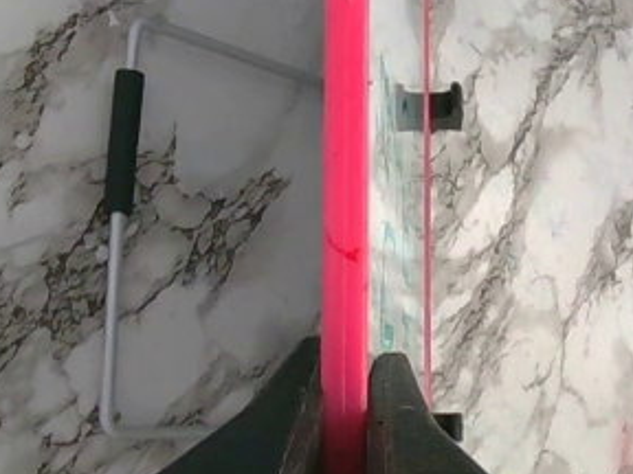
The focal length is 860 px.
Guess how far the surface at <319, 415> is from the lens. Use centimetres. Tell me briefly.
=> 11.3 cm.
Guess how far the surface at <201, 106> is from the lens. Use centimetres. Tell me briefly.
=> 34.3 cm.
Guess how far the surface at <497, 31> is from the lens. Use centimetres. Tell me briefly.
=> 48.5 cm.
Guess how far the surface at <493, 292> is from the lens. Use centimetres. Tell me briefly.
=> 45.7 cm.
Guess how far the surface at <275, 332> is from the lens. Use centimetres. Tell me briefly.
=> 35.4 cm.
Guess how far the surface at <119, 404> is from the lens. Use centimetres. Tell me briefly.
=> 30.7 cm.
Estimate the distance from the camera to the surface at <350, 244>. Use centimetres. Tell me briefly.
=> 11.8 cm from the camera.
